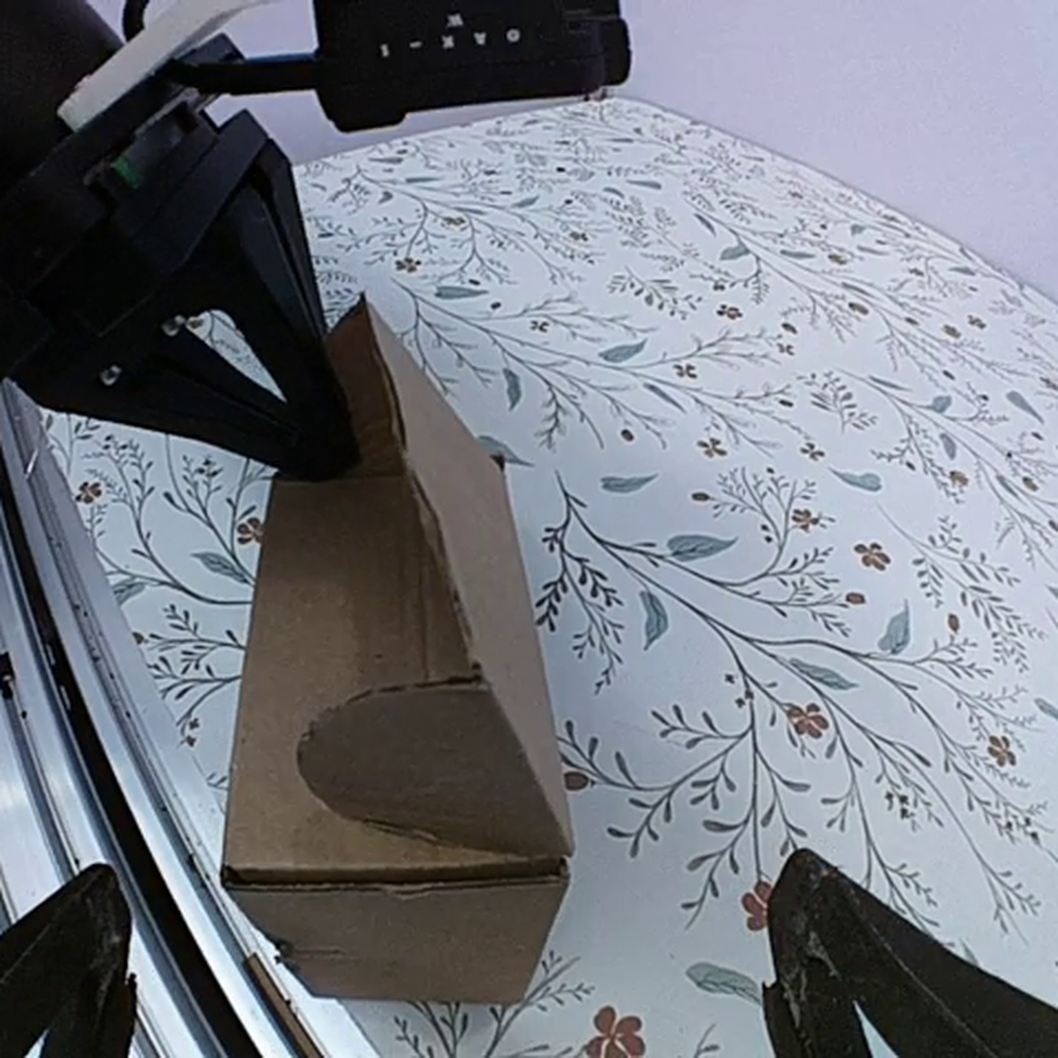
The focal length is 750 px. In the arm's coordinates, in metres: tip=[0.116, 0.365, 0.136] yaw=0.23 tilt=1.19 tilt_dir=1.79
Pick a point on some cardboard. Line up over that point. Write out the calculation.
Cardboard: pixel (400, 847)
Spot straight below the gripper: (440, 1000)
Offset right in the picture ≈ -0.008 m
Offset up in the picture ≈ 0.018 m
Picture right, in the arm's axes = (cos(yaw), sin(yaw)) = (cos(0.23), sin(0.23)) = (0.974, 0.228)
Picture up, in the arm's axes = (-sin(yaw), cos(yaw)) = (-0.228, 0.974)
Move = offset right × picture right + offset up × picture up = -0.008 × (0.974, 0.228) + 0.018 × (-0.228, 0.974) = (-0.012, 0.016) m
New position = tip + move = (0.116, 0.365) + (-0.012, 0.016) = (0.104, 0.381) m
Distance to move = √((-0.012)² + 0.016²) = 0.02000 m
Lined up to begin with (within 0.02 m)? 0.02000 ≥ 0.02, so no
